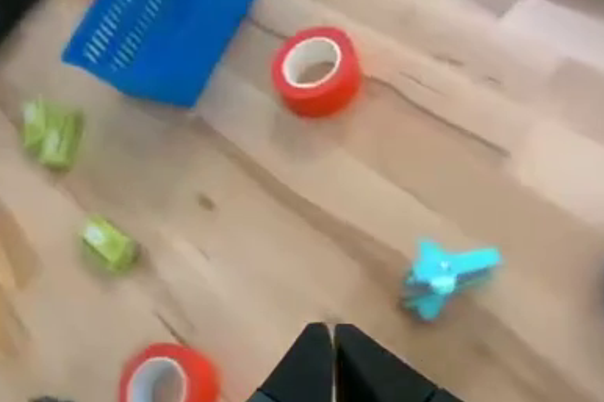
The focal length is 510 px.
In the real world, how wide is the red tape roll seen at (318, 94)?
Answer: 2.3 inches
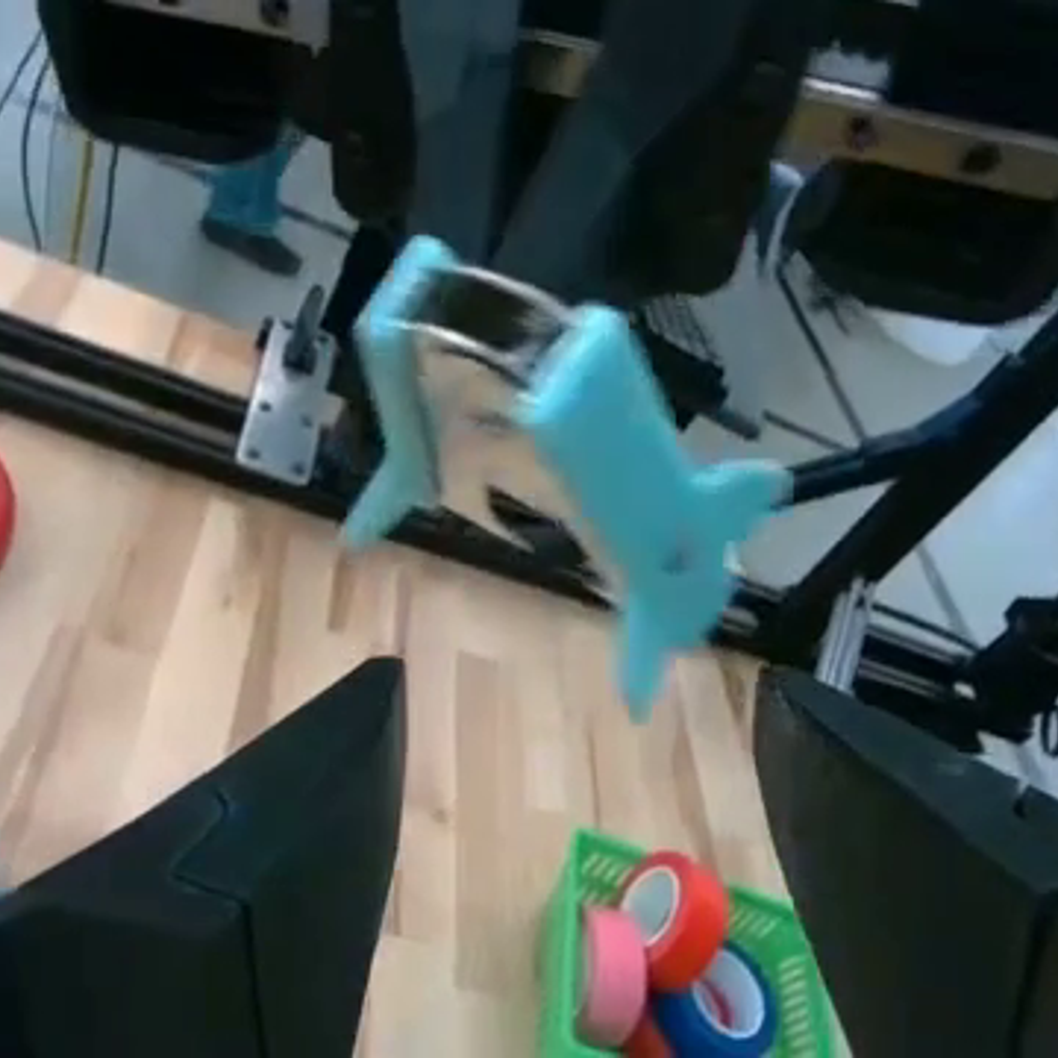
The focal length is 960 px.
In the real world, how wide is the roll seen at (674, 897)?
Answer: 1.8 inches
